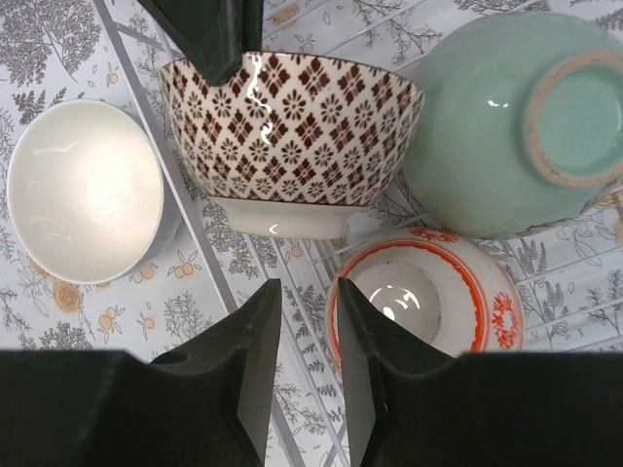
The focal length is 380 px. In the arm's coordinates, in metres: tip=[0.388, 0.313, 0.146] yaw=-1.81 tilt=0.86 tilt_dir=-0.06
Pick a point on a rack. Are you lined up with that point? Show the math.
Rack: at (323, 257)
Spot straight below the gripper: (345, 259)
Offset right in the picture: about -0.016 m
Offset up in the picture: about 0.001 m
Picture right, in the arm's axes = (cos(yaw), sin(yaw)) = (cos(-1.81), sin(-1.81)) = (-0.237, -0.972)
Picture up, in the arm's axes = (-sin(yaw), cos(yaw)) = (0.972, -0.237)
Move = offset right * picture right + offset up * picture up = -0.016 * (-0.237, -0.972) + 0.001 * (0.972, -0.237) = (0.005, 0.015) m
Goal = tip + move = (0.388, 0.313) + (0.005, 0.015) = (0.393, 0.328) m
Distance to move = sqrt(0.005^2 + 0.015^2) = 0.016 m
Lined up (within 0.02 m)? 0.016 < 0.02, so yes
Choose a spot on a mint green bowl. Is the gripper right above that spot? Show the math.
Mint green bowl: at (516, 150)
Spot straight below the gripper: (345, 259)
Offset right in the picture: about 0.083 m
Offset up in the picture: about 0.056 m
Picture right, in the arm's axes = (cos(yaw), sin(yaw)) = (cos(-1.81), sin(-1.81)) = (-0.237, -0.972)
Picture up, in the arm's axes = (-sin(yaw), cos(yaw)) = (0.972, -0.237)
Move = offset right * picture right + offset up * picture up = 0.083 * (-0.237, -0.972) + 0.056 * (0.972, -0.237) = (0.035, -0.094) m
Goal = tip + move = (0.388, 0.313) + (0.035, -0.094) = (0.423, 0.219) m
Distance to move = sqrt(0.035^2 + (-0.094)^2) = 0.100 m
Lined up (within 0.02 m)? 0.100 >= 0.02, so no
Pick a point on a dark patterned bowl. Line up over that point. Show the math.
Dark patterned bowl: at (304, 136)
Spot straight below the gripper: (345, 259)
Offset right in the picture: about 0.004 m
Offset up in the picture: about 0.052 m
Picture right, in the arm's axes = (cos(yaw), sin(yaw)) = (cos(-1.81), sin(-1.81)) = (-0.237, -0.972)
Picture up, in the arm's axes = (-sin(yaw), cos(yaw)) = (0.972, -0.237)
Move = offset right * picture right + offset up * picture up = 0.004 * (-0.237, -0.972) + 0.052 * (0.972, -0.237) = (0.050, -0.016) m
Goal = tip + move = (0.388, 0.313) + (0.050, -0.016) = (0.438, 0.297) m
Distance to move = sqrt(0.050^2 + (-0.016)^2) = 0.052 m
Already lined up (within 0.02 m)? 0.052 >= 0.02, so no
